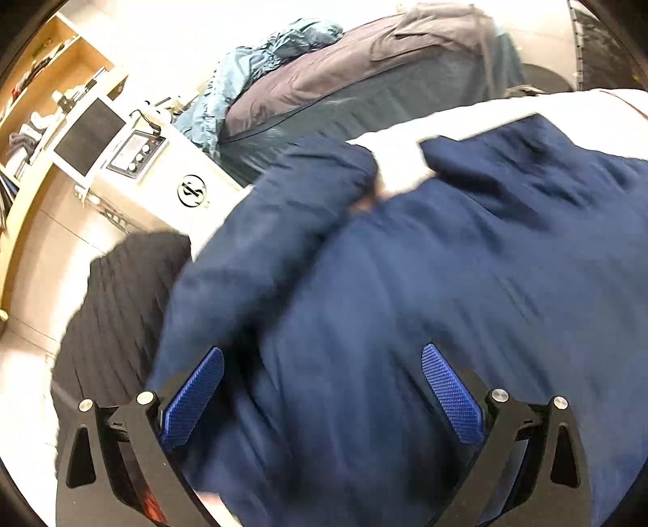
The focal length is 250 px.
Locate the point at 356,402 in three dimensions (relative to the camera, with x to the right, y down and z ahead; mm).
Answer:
(17, 69, 116)

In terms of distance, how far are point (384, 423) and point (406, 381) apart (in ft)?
0.08

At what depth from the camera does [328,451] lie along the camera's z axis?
10.7 cm

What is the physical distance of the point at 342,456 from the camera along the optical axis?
103mm

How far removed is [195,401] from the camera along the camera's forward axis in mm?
75

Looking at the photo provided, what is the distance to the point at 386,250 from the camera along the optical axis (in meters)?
0.16

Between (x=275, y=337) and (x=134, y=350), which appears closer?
(x=275, y=337)

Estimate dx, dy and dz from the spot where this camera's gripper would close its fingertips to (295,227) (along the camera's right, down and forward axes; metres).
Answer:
(-0.021, -0.067, 0.059)

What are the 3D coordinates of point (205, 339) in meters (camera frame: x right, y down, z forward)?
(-0.074, 0.044, 0.140)

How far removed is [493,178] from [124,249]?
42.1 cm

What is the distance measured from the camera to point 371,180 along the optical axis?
218 millimetres

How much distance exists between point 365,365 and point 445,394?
0.05 metres

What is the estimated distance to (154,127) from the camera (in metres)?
0.63

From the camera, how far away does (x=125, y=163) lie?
58.5 cm

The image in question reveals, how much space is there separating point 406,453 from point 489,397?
0.06 meters

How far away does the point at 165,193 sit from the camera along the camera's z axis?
69.9 centimetres

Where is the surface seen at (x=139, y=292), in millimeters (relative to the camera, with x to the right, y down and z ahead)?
(-214, 26, 230)

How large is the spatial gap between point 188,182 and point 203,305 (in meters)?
0.82

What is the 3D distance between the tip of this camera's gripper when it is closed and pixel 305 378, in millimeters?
28

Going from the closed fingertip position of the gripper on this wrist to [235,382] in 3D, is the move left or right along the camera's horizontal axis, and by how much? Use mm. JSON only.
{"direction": "left", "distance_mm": 57}

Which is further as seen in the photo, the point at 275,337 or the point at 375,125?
the point at 375,125

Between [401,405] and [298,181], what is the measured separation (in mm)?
190

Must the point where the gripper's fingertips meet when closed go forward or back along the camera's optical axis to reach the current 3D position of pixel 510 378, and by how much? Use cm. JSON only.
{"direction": "back", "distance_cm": 5.2}

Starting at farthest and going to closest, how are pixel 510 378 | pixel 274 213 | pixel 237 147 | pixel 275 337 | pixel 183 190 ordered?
1. pixel 237 147
2. pixel 183 190
3. pixel 274 213
4. pixel 275 337
5. pixel 510 378

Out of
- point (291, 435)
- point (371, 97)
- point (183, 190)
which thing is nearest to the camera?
point (291, 435)

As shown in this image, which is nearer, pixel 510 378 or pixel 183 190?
pixel 510 378

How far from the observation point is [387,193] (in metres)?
0.22
